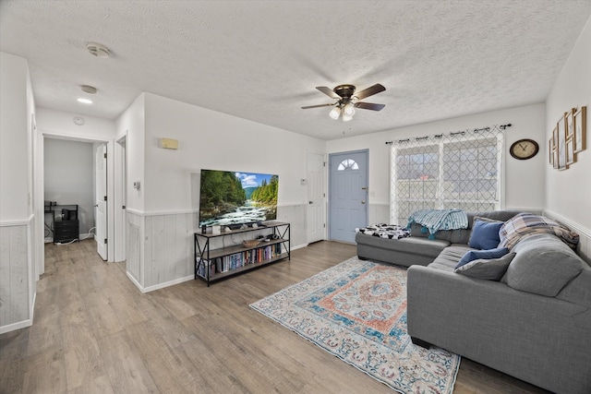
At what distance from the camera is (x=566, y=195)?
2.33 metres

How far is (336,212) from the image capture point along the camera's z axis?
19.0ft

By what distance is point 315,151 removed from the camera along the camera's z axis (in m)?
5.56

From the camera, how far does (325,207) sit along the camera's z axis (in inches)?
232

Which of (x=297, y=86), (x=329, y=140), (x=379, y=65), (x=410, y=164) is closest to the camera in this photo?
(x=379, y=65)

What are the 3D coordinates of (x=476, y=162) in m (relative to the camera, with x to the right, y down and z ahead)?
(2.92, -0.55, 3.95)

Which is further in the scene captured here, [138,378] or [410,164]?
[410,164]

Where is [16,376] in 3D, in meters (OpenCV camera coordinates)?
(-1.91, 1.22, 1.67)

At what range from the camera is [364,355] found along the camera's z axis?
73.0 inches

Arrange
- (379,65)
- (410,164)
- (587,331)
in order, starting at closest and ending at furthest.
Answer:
1. (587,331)
2. (379,65)
3. (410,164)

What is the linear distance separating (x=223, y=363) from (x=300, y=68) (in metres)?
2.61

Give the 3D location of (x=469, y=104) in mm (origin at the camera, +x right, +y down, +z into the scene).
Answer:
(2454, -1302, 3443)

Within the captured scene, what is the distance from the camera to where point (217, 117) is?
144 inches

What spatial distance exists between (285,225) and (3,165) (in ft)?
11.7

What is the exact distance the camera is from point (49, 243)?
538 centimetres

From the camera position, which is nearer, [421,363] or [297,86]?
[421,363]

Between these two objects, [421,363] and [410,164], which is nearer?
[421,363]

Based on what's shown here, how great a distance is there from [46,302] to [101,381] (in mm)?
1796

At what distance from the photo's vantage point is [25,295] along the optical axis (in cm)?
224

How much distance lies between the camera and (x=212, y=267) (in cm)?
338

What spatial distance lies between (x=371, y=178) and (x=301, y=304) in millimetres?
3309

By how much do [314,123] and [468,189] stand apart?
2.80 metres

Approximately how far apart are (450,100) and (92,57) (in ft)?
13.3
